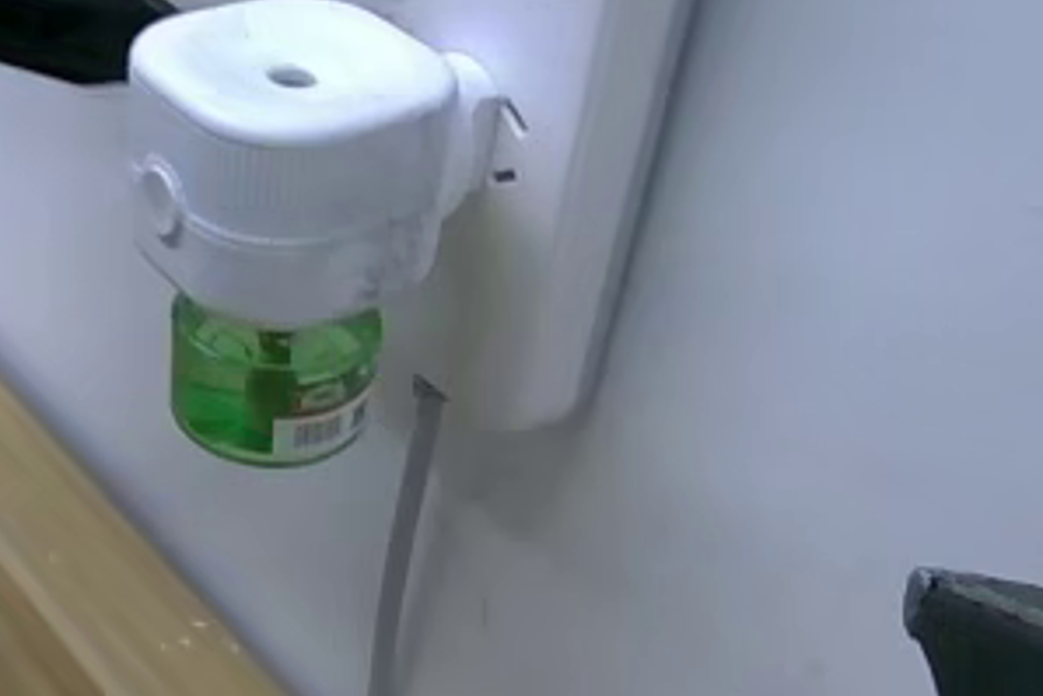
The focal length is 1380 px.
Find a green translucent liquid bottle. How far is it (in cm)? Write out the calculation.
Position in the image: (271, 386)
Edge pixels: (174, 377), (366, 391)
Size in pixels = √((366 - 174)² + (391 - 377)²) = 193 px
Real size ≈ 3.9 cm
Depth = focal length × real size / size in pixels = 1380 × 3.9 / 193 = 27.9 cm
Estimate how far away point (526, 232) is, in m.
0.293
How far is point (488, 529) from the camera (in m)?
0.416
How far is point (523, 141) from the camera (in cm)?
28.1
